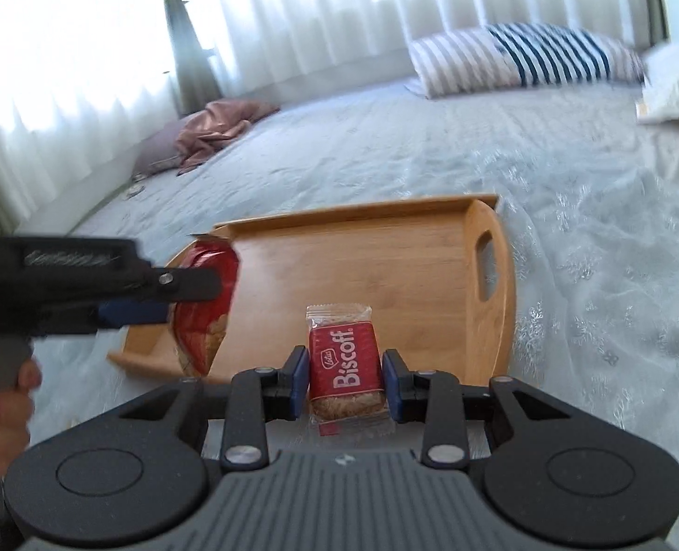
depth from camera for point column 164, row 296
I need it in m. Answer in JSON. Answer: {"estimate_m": 0.155}
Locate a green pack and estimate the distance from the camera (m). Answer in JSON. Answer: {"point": null, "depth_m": null}
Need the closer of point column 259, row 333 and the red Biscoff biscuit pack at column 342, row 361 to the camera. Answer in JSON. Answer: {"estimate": "red Biscoff biscuit pack at column 342, row 361"}
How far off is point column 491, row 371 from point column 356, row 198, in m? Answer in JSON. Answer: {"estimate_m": 0.331}
